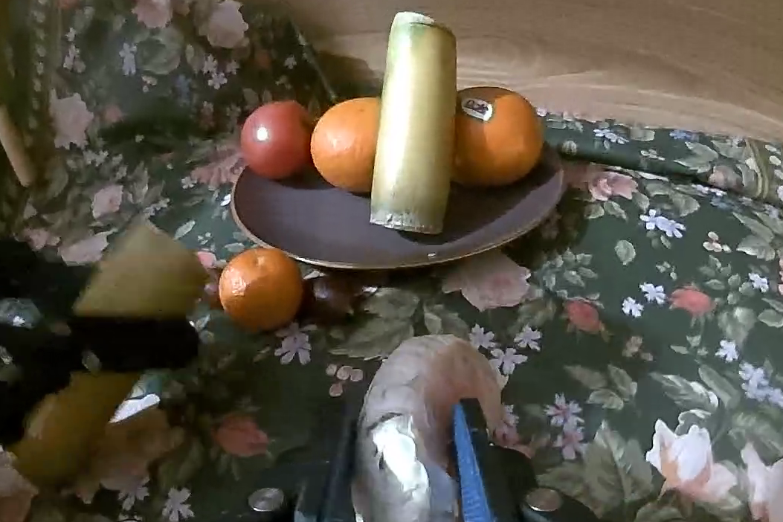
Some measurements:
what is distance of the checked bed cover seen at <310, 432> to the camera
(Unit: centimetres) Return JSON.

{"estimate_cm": null}

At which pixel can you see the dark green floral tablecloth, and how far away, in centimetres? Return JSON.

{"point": [747, 330], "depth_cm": 17.1}

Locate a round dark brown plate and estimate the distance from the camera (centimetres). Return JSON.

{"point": [301, 226], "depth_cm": 24.3}

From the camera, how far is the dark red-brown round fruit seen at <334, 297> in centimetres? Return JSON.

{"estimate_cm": 20.6}

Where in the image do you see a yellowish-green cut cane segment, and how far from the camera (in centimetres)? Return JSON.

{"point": [416, 122], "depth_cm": 20.6}

